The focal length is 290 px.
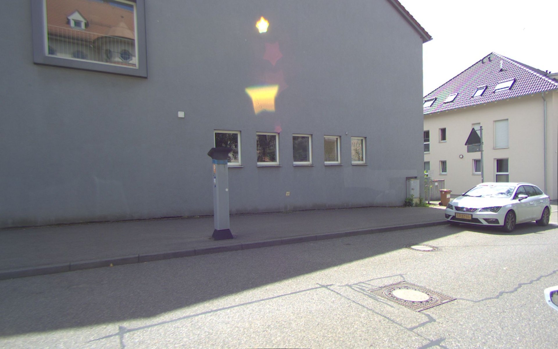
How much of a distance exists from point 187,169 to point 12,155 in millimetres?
4293

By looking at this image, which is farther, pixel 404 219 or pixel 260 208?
pixel 260 208

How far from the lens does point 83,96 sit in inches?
310

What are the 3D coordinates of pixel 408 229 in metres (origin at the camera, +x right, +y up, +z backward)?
(3.62, -1.44, -8.15)

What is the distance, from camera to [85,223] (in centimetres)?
718

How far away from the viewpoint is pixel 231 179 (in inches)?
399

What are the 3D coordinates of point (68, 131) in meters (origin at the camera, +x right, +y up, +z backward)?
(-5.72, 1.16, -7.70)

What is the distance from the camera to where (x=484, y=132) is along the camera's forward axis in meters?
23.4

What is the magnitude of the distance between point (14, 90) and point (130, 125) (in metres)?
2.66

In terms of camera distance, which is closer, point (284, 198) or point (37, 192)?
point (37, 192)

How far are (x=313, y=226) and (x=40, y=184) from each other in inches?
284

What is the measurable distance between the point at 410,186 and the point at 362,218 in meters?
7.22

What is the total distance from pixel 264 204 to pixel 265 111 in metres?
3.36

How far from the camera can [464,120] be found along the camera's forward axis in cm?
2474

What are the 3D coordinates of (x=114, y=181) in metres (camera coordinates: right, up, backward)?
(-4.84, -0.15, -8.29)

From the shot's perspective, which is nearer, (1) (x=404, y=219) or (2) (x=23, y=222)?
(2) (x=23, y=222)

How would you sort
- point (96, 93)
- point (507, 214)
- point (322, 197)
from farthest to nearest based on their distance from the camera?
point (322, 197)
point (507, 214)
point (96, 93)

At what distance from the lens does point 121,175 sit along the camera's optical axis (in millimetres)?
8381

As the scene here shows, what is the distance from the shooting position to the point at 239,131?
1026 centimetres

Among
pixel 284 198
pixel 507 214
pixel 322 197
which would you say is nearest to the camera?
pixel 507 214

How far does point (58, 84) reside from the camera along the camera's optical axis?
761 cm

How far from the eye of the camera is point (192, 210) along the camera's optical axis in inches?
371

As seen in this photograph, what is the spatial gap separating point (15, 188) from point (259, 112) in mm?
7278
